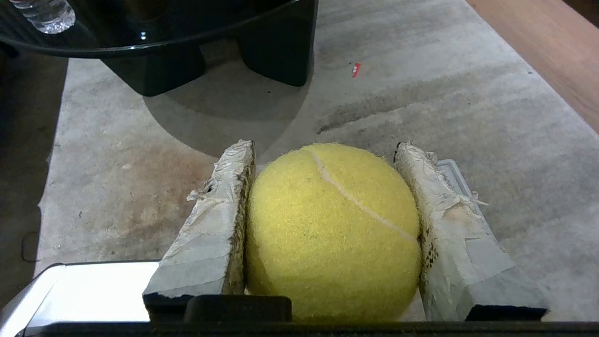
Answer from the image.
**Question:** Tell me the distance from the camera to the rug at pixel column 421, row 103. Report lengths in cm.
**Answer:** 89.5

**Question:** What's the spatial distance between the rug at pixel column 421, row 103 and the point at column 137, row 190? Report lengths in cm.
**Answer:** 85.4

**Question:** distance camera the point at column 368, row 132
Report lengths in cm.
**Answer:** 86.0

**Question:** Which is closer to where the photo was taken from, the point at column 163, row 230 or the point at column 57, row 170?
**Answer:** point at column 163, row 230

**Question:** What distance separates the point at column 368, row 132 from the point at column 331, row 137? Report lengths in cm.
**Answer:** 10.9

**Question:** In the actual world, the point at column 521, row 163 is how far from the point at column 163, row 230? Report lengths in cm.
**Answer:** 94.6

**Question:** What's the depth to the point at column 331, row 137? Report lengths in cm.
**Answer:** 84.9

